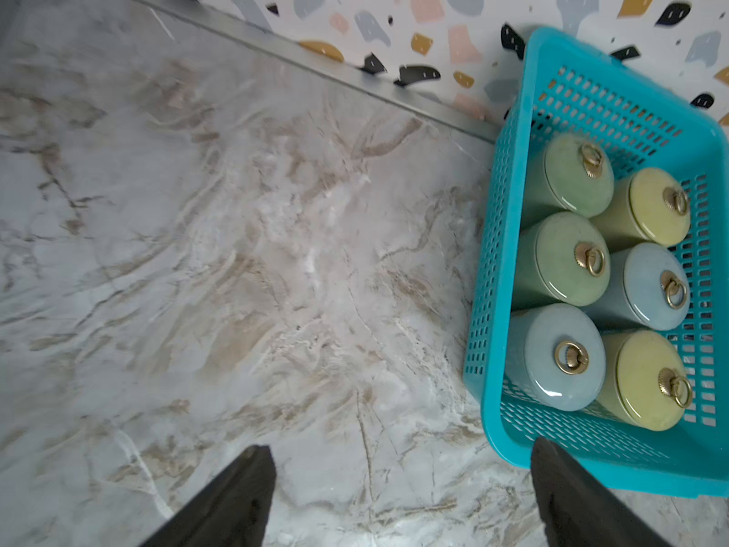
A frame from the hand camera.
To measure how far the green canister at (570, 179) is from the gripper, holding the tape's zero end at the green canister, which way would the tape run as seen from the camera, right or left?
Left.
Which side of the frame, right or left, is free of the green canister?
Left.
